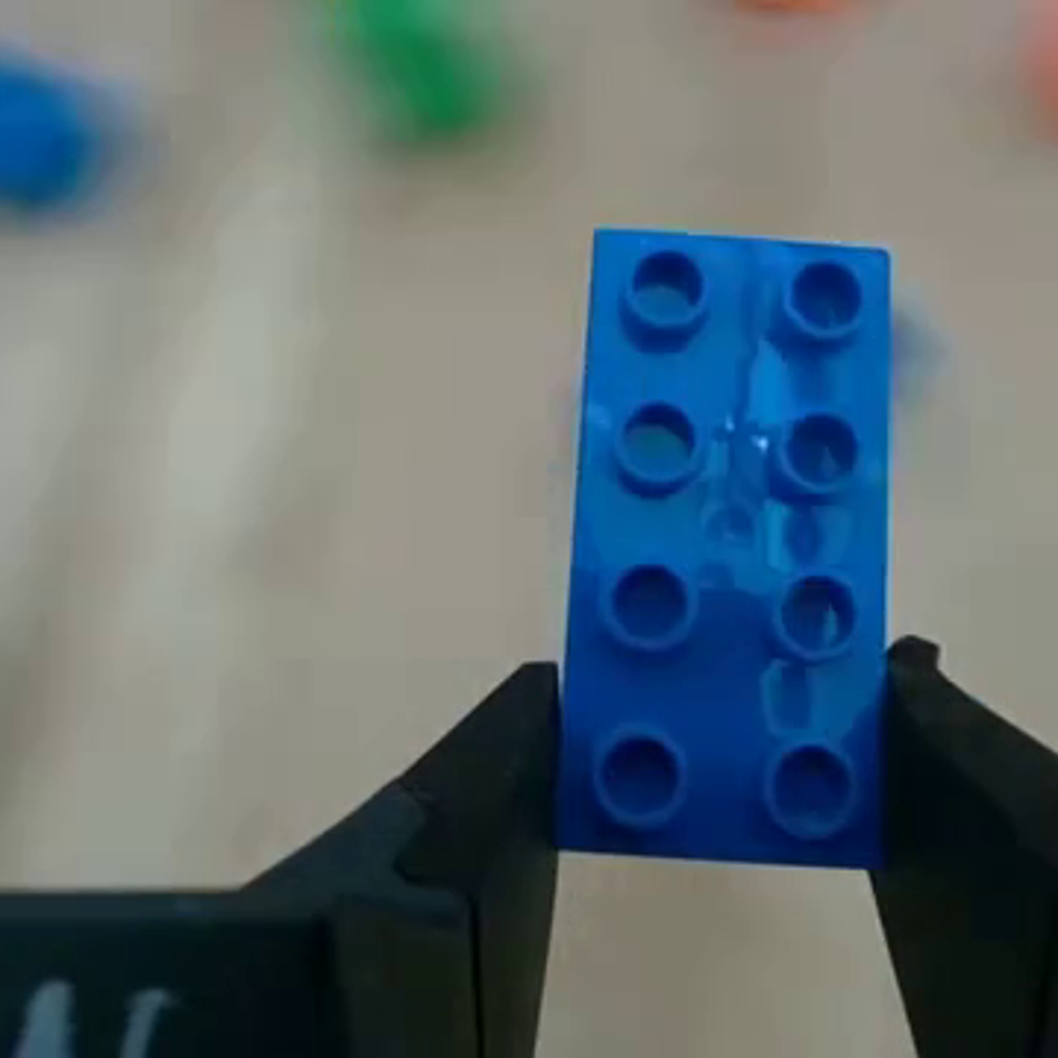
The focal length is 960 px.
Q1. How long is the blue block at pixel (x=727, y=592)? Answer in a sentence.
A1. Measured along its longest side, the blue block at pixel (x=727, y=592) is about 62 millimetres.

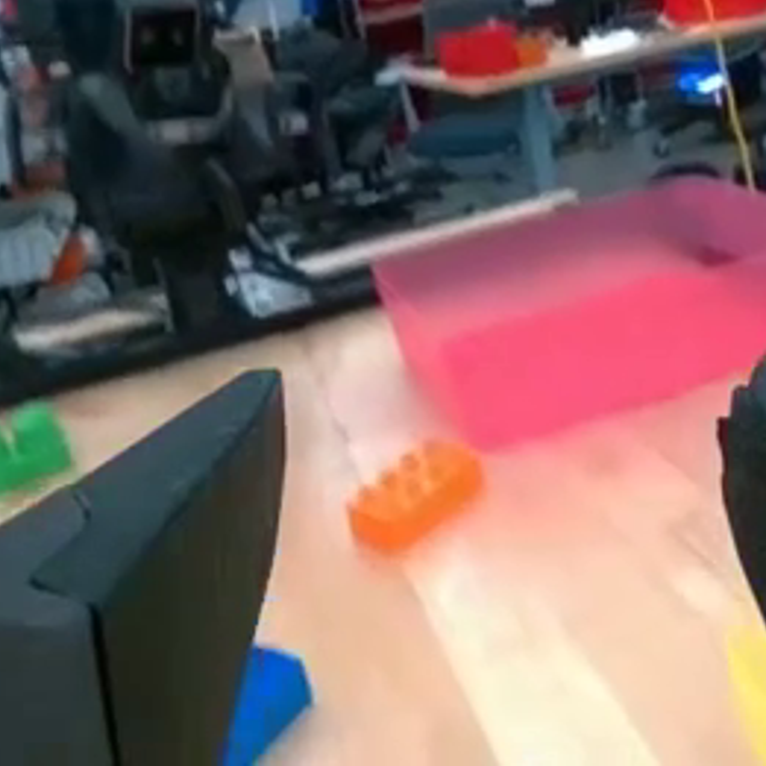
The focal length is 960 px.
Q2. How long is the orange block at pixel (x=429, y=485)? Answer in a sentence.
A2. Measured along its longest side, the orange block at pixel (x=429, y=485) is about 67 millimetres.

